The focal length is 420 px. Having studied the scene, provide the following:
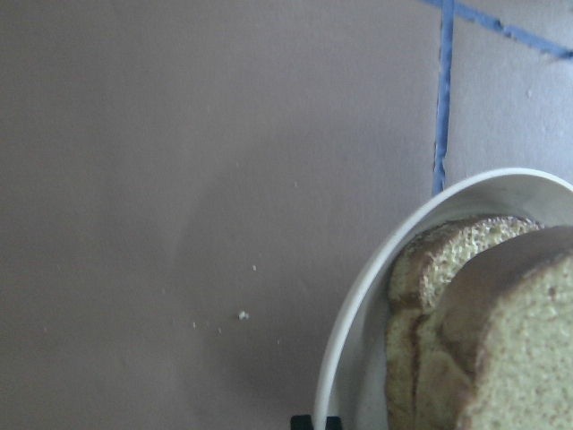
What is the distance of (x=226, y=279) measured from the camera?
8.50 inches

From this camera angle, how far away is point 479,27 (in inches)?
11.52

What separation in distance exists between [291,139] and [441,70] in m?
0.123

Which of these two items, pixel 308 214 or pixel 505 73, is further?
pixel 505 73

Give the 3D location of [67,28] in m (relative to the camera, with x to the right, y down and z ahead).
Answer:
(-0.101, -0.087, 0.191)

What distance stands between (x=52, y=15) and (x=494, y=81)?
27.7cm

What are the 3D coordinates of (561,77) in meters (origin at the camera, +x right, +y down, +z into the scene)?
(0.216, -0.110, 0.326)

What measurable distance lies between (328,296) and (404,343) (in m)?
0.075

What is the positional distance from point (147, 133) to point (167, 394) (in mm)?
128

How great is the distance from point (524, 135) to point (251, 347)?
9.78 inches

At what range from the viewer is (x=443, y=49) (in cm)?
27.9

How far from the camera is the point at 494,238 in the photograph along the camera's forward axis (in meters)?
0.179

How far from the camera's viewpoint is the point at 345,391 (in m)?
0.170

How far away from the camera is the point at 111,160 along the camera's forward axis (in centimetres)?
19.7

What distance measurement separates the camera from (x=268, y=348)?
0.223 meters

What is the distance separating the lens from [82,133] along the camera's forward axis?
192 millimetres

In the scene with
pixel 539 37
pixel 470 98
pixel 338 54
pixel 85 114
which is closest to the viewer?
pixel 85 114

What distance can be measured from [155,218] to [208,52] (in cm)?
9.0

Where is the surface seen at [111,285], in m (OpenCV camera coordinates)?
(-0.082, 0.032, 0.195)

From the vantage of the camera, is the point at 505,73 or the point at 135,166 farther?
the point at 505,73

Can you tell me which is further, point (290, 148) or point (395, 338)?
point (290, 148)

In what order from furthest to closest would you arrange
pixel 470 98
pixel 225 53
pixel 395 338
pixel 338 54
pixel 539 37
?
pixel 539 37, pixel 470 98, pixel 338 54, pixel 225 53, pixel 395 338

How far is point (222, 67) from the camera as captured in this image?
21.9cm
